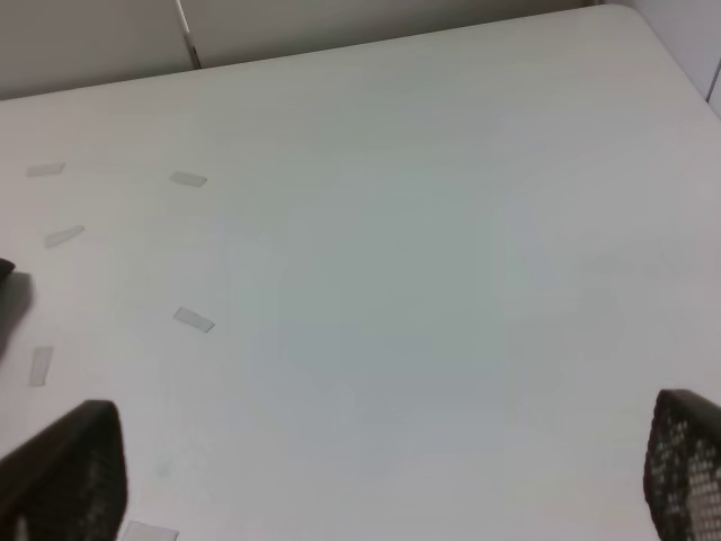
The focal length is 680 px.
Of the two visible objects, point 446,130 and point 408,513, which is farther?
point 446,130

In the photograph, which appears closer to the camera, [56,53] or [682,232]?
[682,232]

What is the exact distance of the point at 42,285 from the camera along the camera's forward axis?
1.689ft

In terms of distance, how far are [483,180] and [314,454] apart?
257mm

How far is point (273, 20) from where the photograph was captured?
67.2cm

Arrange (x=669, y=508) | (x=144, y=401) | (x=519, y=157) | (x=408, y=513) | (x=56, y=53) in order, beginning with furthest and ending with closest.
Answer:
(x=56, y=53), (x=519, y=157), (x=144, y=401), (x=408, y=513), (x=669, y=508)

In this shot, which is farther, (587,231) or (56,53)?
(56,53)

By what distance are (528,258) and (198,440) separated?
253mm

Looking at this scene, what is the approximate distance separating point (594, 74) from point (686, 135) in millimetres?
107

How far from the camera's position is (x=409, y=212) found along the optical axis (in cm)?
52.8

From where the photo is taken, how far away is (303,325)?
0.468 metres

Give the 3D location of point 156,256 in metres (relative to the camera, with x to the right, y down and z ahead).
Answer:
(-0.157, -0.011, 0.523)

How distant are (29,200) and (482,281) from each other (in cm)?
38.2

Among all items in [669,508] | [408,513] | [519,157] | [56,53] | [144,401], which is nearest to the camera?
[669,508]

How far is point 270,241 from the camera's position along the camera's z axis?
0.522 meters

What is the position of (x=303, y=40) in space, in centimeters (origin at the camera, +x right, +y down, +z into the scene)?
(-6.0, -23.2, 69.2)

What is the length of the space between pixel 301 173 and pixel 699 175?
30.8 centimetres

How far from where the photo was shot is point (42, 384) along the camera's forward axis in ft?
1.499

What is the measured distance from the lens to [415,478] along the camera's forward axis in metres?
0.390

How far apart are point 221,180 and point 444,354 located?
251mm

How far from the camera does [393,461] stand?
39.8cm

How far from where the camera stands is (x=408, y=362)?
17.32 inches

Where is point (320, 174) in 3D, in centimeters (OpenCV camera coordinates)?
(-3.5, -8.1, 56.7)
